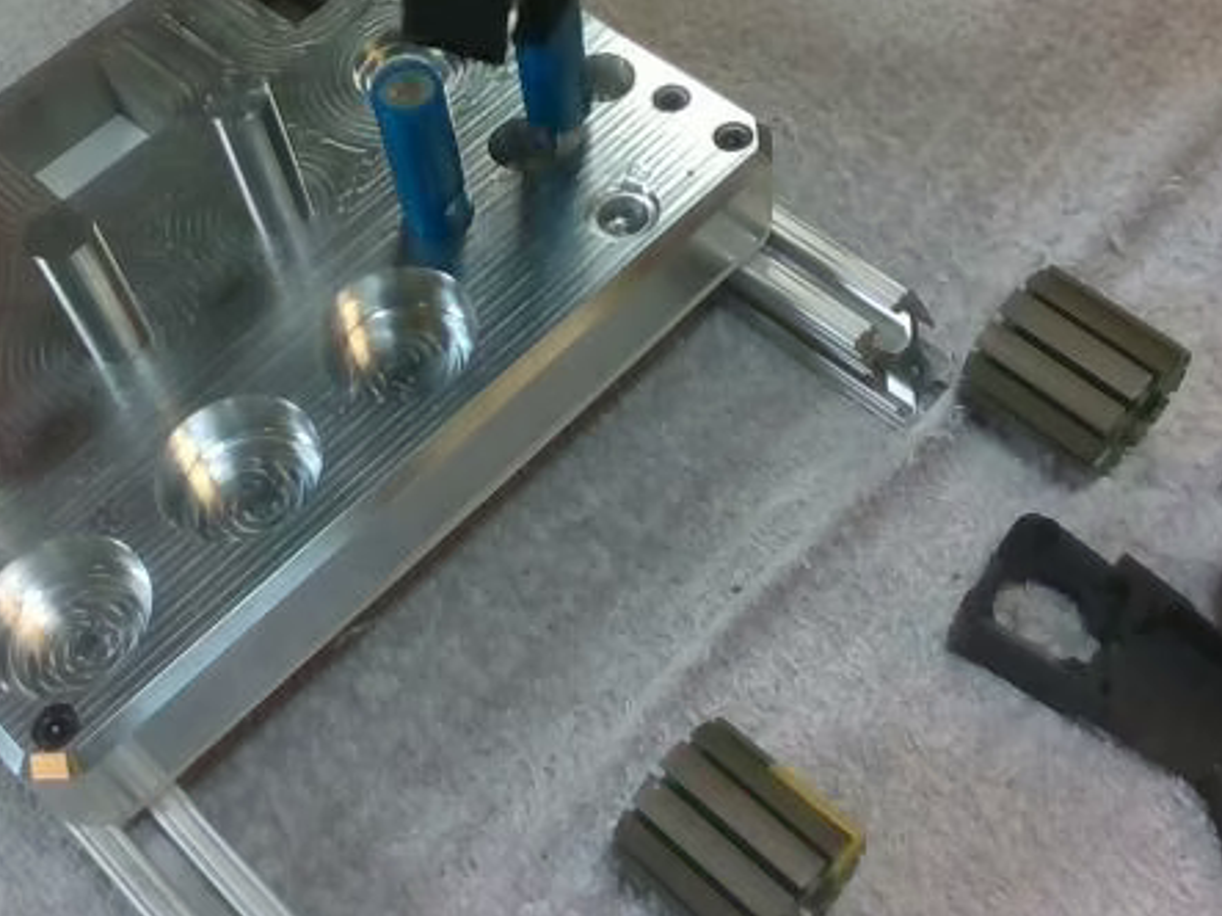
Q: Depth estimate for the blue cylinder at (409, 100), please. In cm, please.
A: 38.6 cm or so.
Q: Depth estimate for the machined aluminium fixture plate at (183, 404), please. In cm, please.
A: 40.0 cm or so.
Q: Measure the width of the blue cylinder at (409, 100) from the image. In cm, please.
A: Roughly 1.7 cm.
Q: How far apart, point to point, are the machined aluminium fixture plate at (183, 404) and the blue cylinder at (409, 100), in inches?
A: Somewhere around 3.5 in.
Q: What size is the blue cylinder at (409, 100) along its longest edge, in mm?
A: 47 mm or so.
